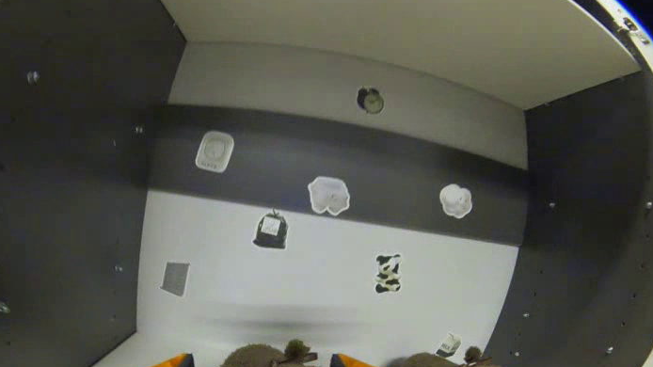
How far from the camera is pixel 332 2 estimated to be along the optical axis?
245 millimetres

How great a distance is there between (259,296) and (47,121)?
268 mm

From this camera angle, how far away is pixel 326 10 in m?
0.261

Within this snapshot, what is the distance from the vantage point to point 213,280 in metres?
0.283

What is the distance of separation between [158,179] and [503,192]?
41.3 cm

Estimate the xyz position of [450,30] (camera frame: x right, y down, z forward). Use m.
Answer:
(0.136, -0.182, 0.256)

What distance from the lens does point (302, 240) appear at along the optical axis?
0.299 m

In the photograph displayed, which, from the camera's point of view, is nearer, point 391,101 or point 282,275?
point 282,275

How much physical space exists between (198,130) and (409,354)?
381mm

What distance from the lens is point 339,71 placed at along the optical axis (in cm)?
32.9

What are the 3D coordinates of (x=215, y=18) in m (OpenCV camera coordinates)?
(-0.108, -0.216, 0.273)

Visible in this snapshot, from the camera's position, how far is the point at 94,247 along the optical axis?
19.1 centimetres

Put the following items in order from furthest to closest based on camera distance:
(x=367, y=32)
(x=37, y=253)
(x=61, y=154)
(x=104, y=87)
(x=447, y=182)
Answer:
(x=447, y=182) → (x=367, y=32) → (x=104, y=87) → (x=61, y=154) → (x=37, y=253)

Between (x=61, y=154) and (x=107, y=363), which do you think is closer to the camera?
(x=61, y=154)

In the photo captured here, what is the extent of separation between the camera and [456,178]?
0.334 meters

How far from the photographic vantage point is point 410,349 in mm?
298

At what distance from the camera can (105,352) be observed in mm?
194

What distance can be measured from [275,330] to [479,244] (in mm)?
265

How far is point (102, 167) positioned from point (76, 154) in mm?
39

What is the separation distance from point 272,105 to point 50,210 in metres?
0.243

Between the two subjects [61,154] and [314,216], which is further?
[314,216]

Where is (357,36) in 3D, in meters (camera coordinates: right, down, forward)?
(0.043, -0.189, 0.303)

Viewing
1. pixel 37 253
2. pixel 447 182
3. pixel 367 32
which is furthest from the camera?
pixel 447 182
